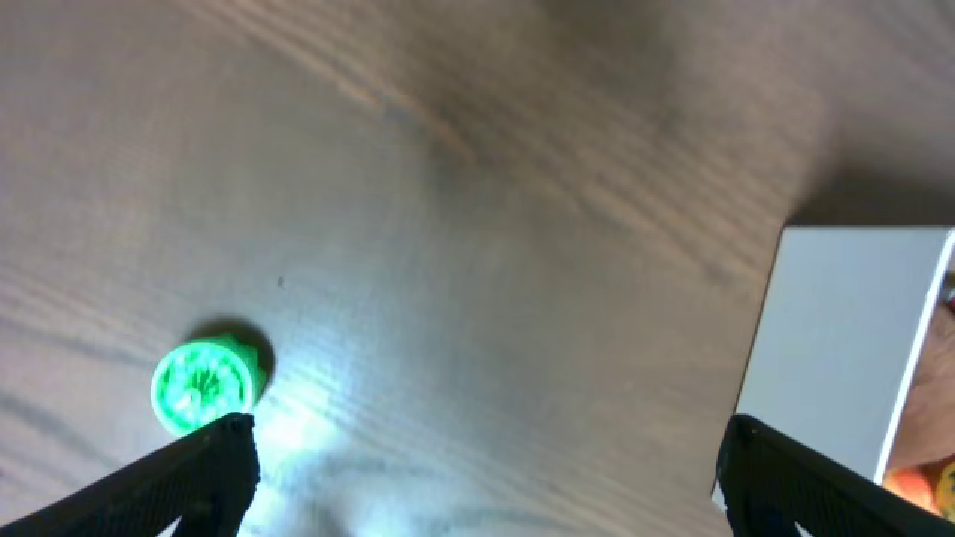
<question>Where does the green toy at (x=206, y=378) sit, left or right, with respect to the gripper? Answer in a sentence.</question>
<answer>Measured against the claw, the green toy at (x=206, y=378) lies left.</answer>
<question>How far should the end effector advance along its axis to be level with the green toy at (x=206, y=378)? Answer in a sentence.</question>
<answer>In the gripper's forward direction, the gap from the tips to the green toy at (x=206, y=378) measures 0.131 meters.</answer>
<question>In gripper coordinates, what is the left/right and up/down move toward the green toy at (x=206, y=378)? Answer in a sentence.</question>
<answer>In gripper coordinates, pointing the fingers straight at the green toy at (x=206, y=378) calls for a shift of 0.145 meters left and 0.091 meters down.</answer>
